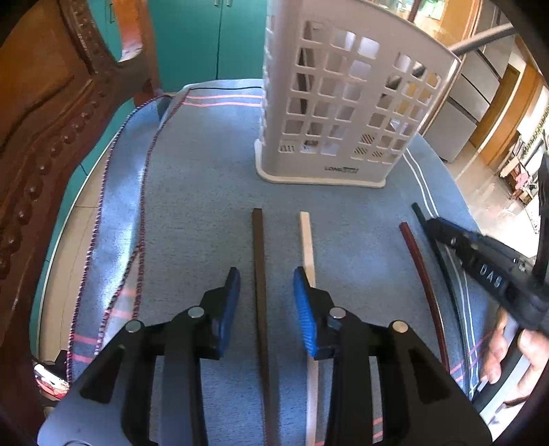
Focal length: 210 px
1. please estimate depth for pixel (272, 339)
~110mm
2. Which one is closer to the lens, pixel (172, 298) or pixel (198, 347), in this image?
Pixel (198, 347)
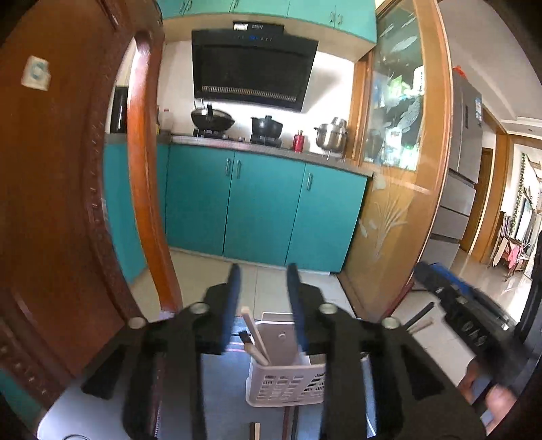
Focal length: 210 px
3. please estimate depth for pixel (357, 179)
~1201mm
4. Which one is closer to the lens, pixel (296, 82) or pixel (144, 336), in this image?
Pixel (144, 336)
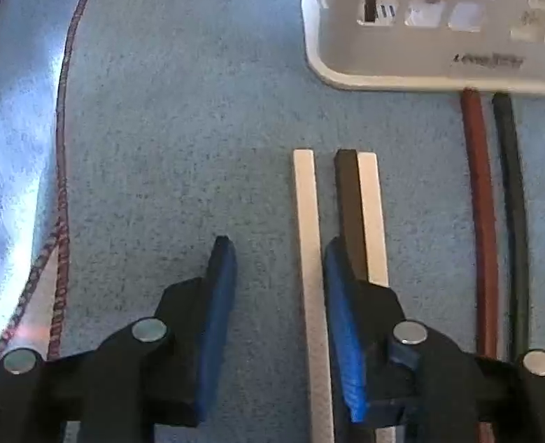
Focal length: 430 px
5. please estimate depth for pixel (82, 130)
~133mm
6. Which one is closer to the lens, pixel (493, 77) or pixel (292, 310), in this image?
Pixel (292, 310)
